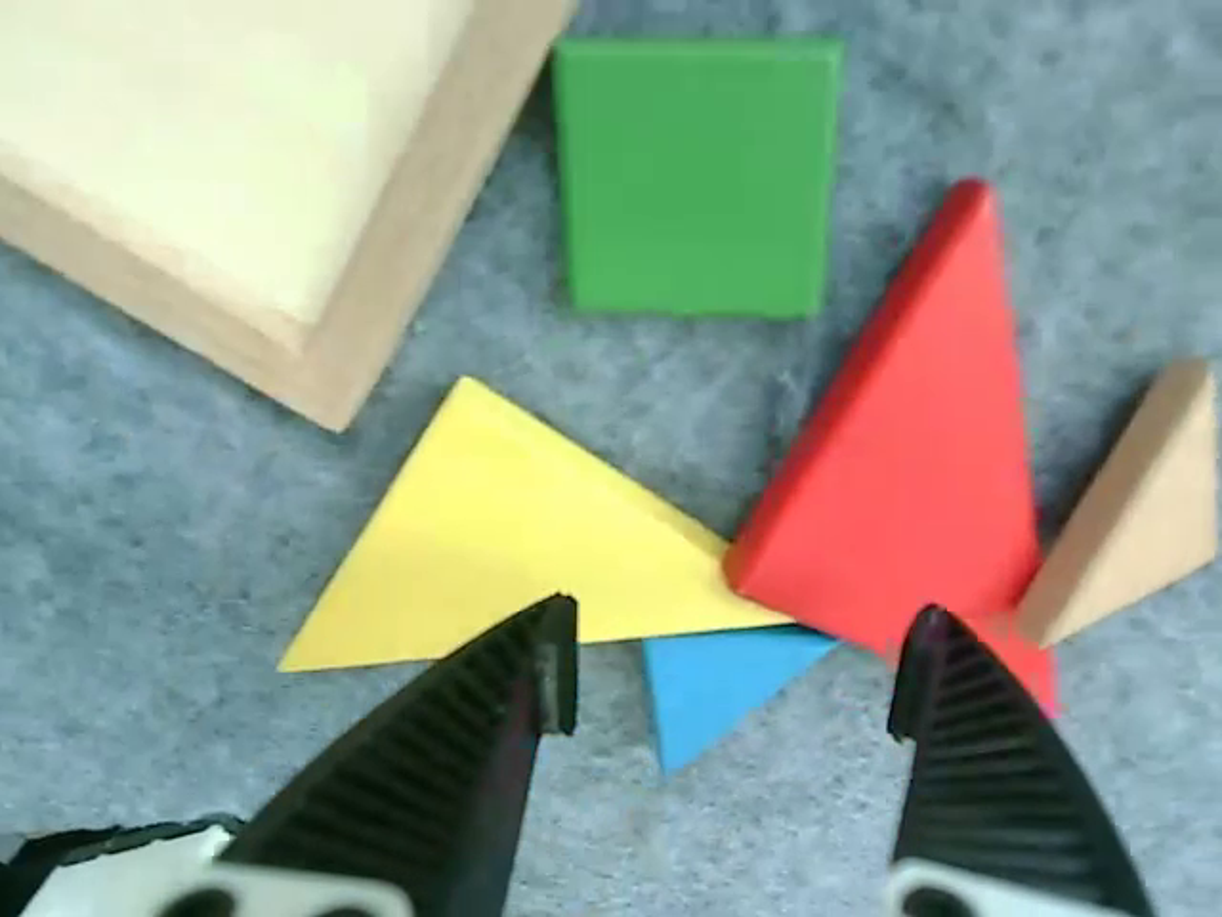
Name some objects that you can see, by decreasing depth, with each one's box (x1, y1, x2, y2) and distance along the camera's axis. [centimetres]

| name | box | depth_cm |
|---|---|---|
| blue triangle block | [643, 627, 836, 774] | 14.9 |
| yellow triangle block | [281, 378, 792, 671] | 13.5 |
| red triangle block | [726, 180, 1054, 709] | 12.8 |
| yellow triangle block | [1020, 359, 1218, 644] | 12.6 |
| tan wooden block | [0, 0, 573, 430] | 12.2 |
| green square block | [554, 38, 842, 319] | 11.1 |

